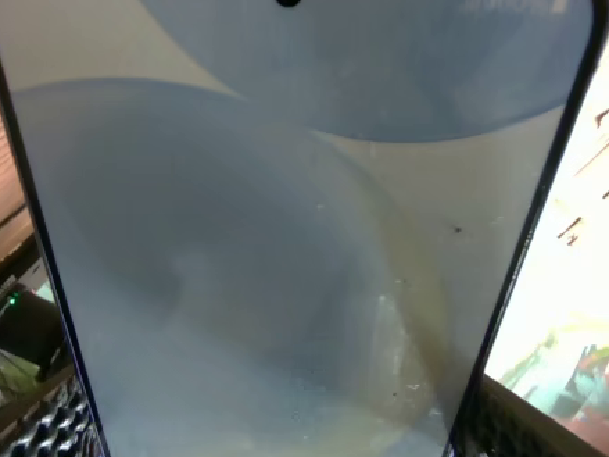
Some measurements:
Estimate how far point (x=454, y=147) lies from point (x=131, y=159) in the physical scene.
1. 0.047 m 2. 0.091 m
1. 0.047 m
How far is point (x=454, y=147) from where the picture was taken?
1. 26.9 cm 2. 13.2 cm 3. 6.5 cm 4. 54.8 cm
3. 6.5 cm
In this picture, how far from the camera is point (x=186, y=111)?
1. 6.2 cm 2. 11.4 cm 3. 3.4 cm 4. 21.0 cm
1. 6.2 cm
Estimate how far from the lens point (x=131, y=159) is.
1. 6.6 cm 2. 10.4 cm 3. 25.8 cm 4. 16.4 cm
1. 6.6 cm
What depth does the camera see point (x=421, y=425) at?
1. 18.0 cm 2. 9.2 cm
2. 9.2 cm
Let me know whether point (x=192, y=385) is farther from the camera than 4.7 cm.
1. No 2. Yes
2. Yes
